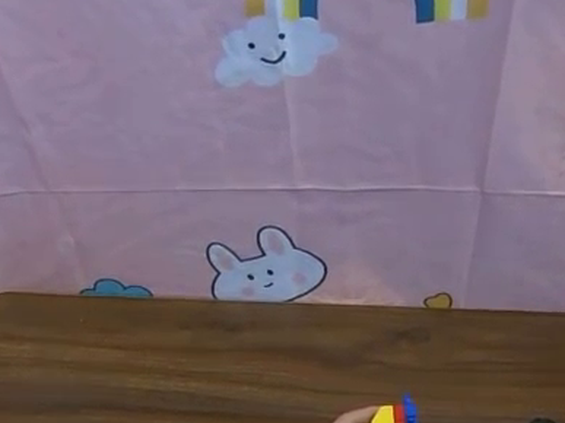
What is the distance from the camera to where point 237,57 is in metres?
0.62

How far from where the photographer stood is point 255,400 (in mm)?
655

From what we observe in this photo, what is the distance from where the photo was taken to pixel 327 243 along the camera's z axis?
2.392ft

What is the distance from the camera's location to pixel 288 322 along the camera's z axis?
0.75 metres

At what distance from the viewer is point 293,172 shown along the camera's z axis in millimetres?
684

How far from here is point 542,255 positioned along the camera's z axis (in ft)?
2.28

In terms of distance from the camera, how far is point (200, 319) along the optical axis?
766 mm

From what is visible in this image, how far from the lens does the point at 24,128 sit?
67.9 cm

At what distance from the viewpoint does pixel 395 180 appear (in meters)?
0.67

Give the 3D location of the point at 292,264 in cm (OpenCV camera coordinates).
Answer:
(1.1, 6.3, 74.5)

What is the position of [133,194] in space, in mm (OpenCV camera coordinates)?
(-147, -16, 723)

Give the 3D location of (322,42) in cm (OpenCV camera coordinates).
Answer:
(3.5, -15.4, 60.8)
